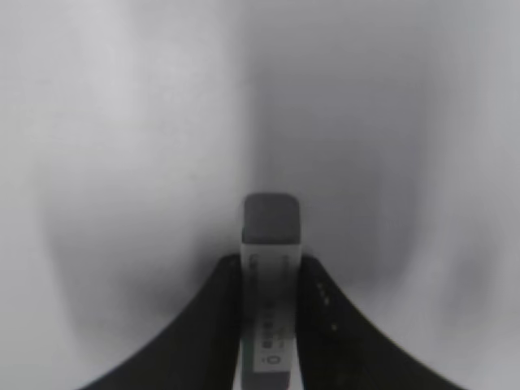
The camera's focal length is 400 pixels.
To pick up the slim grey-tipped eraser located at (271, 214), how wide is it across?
1.5 cm
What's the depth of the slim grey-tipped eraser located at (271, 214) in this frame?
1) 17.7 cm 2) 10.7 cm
2
